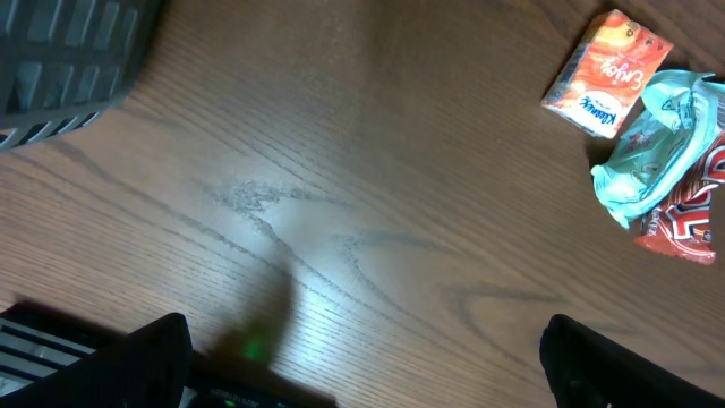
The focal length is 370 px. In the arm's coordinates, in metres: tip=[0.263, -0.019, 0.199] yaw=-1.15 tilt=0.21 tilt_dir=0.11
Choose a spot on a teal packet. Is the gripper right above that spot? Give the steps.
Teal packet: pixel (673, 132)
Where the gripper would land: (347, 178)
Error right in the image ≈ 0.238 m
Error up in the image ≈ 0.042 m
Image right, in the arm's axes = (cos(yaw), sin(yaw)) = (cos(-1.15), sin(-1.15)) = (0.408, -0.913)
Image up, in the arm's axes = (-sin(yaw), cos(yaw)) = (0.913, 0.408)
Move = error right × image right + error up × image up = 0.238 × (0.408, -0.913) + 0.042 × (0.913, 0.408) = (0.135, -0.200) m
Goal = tip + move = (0.263, -0.019) + (0.135, -0.200) = (0.398, -0.219) m
Distance to move = √(0.135² + (-0.200)²) = 0.241 m
Lined up (within 0.02 m)? 0.241 ≥ 0.02, so no
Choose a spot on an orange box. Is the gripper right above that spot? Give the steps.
Orange box: pixel (620, 52)
Where the gripper would land: (347, 178)
Error right in the image ≈ 0.188 m
Error up in the image ≈ 0.094 m
Image right, in the arm's axes = (cos(yaw), sin(yaw)) = (cos(-1.15), sin(-1.15)) = (0.408, -0.913)
Image up, in the arm's axes = (-sin(yaw), cos(yaw)) = (0.913, 0.408)
Move = error right × image right + error up × image up = 0.188 × (0.408, -0.913) + 0.094 × (0.913, 0.408) = (0.163, -0.133) m
Goal = tip + move = (0.263, -0.019) + (0.163, -0.133) = (0.426, -0.152) m
Distance to move = √(0.163² + (-0.133)²) = 0.210 m
Lined up (within 0.02 m)? 0.210 ≥ 0.02, so no
